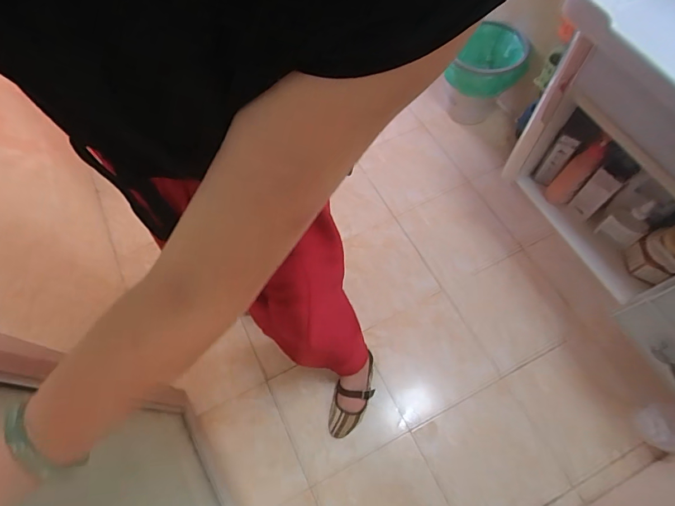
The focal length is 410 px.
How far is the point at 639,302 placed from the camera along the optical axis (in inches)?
32.88

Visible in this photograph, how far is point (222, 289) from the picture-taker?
256mm

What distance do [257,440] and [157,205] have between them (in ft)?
2.773

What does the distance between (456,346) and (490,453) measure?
11.23 inches

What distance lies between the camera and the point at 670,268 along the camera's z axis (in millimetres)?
778

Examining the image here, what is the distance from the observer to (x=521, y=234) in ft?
4.360

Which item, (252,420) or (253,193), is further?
(252,420)

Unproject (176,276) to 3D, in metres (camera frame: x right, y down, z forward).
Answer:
(-0.109, 0.016, 0.280)

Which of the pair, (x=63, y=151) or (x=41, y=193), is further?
(x=63, y=151)

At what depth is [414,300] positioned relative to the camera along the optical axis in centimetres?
127.5

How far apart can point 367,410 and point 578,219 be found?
2.393 ft

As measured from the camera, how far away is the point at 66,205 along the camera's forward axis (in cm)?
118.5

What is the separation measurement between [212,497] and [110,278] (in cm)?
70.9

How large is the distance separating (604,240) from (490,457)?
61.4cm

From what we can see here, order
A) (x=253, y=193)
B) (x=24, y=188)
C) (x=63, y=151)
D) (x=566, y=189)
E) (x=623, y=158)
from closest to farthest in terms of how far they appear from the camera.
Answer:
(x=253, y=193), (x=623, y=158), (x=566, y=189), (x=24, y=188), (x=63, y=151)

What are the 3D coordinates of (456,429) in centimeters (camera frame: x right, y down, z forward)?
(31.7, 47.1, 109.5)

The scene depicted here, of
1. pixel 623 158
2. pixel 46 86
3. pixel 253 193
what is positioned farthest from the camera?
pixel 623 158

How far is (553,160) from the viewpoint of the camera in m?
0.910

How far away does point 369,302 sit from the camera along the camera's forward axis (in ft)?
4.186

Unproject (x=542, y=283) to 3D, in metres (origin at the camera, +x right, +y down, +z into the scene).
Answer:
(0.598, 0.089, 1.202)

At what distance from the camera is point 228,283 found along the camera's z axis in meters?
0.254

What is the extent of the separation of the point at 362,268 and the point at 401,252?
142 mm

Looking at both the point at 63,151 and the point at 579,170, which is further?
the point at 63,151
